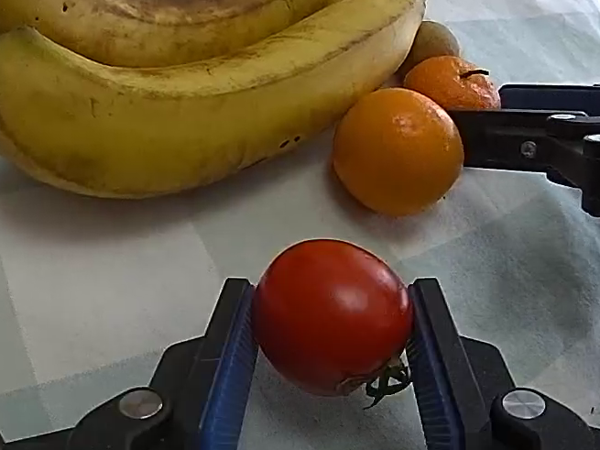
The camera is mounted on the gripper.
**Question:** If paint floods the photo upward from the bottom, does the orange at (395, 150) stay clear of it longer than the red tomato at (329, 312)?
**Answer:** yes

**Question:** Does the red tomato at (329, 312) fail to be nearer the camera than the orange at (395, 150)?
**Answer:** no

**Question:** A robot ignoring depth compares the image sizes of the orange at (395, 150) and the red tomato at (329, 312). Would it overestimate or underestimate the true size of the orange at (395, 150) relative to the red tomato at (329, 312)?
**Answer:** underestimate

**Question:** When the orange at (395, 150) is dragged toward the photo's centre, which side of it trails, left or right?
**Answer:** right

